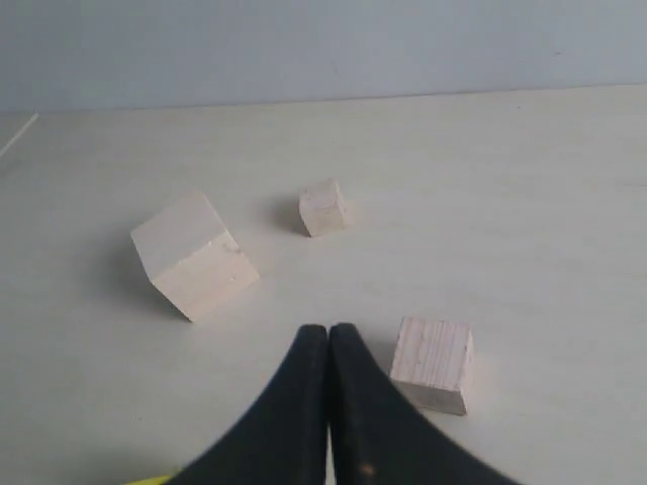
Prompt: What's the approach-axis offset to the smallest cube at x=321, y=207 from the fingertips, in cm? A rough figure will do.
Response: 36

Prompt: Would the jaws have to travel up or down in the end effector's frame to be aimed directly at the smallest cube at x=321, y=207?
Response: down

